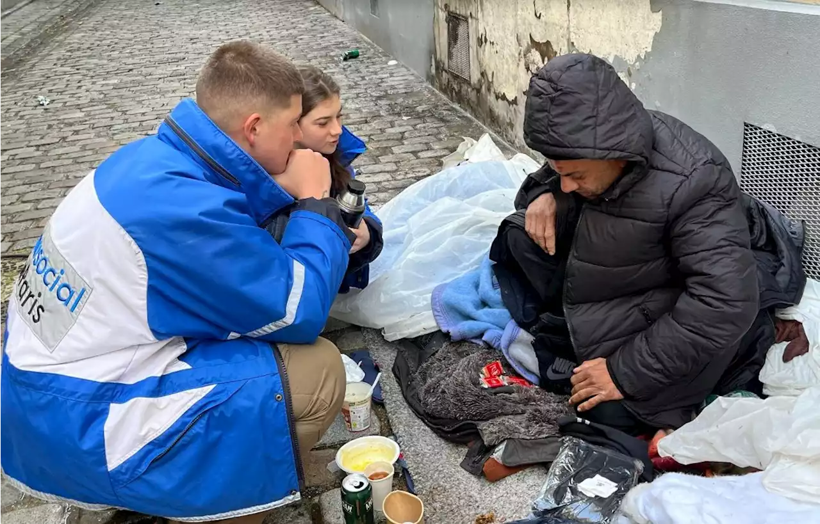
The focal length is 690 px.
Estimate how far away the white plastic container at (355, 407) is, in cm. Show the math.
Opposite edges: (358, 382), (355, 432)
Real size ≈ 20.1 cm
Apparent size = √((358 − 355)² + (432 − 382)²) = 50 px
Depth = focal length × real size / apparent size = 690 × 20.1 / 50 = 277.4 cm
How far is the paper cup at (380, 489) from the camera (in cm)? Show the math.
Opposite edges: (369, 464), (382, 510)
Real size ≈ 16.4 cm
Apparent size = √((382 − 369)² + (510 − 464)²) = 48 px
Depth = focal length × real size / apparent size = 690 × 16.4 / 48 = 235.7 cm
